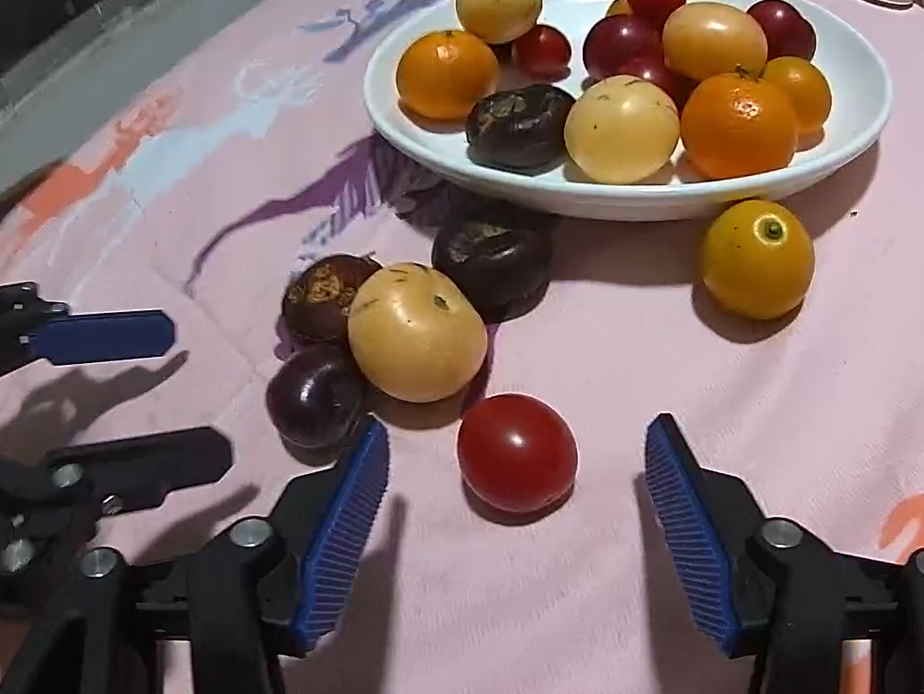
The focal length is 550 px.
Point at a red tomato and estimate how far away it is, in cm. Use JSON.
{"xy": [516, 453], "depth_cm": 12.3}
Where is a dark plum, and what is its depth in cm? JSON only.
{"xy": [317, 395], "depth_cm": 14.7}
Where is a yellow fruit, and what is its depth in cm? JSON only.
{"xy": [418, 333], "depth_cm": 14.4}
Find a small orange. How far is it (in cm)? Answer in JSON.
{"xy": [758, 259], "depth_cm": 14.6}
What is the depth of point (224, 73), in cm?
37.7
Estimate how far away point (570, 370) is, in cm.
16.6
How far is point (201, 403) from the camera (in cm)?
17.6
